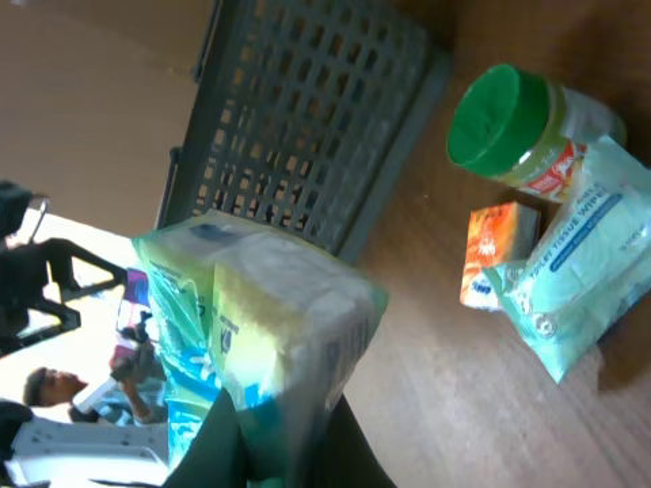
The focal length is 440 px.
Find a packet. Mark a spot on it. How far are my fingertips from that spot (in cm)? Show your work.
Where the fingertips would meet: pixel (276, 404), depth ≈ 9.5 cm
Packet: pixel (635, 218), depth ≈ 20.8 cm
Ahead = object depth − fingertip depth = 20.8 − 9.5 = 11.3 cm
Right of the fingertips ≈ 17.1 cm
Down from the fingertips ≈ -4.6 cm
Straight-line distance = √(ahead² + right² + down²) = √(11.3² + 17.1² + (-4.6)²) = 21.0 cm
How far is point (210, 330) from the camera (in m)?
0.085
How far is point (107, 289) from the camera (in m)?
0.434
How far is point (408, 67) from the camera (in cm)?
51.0
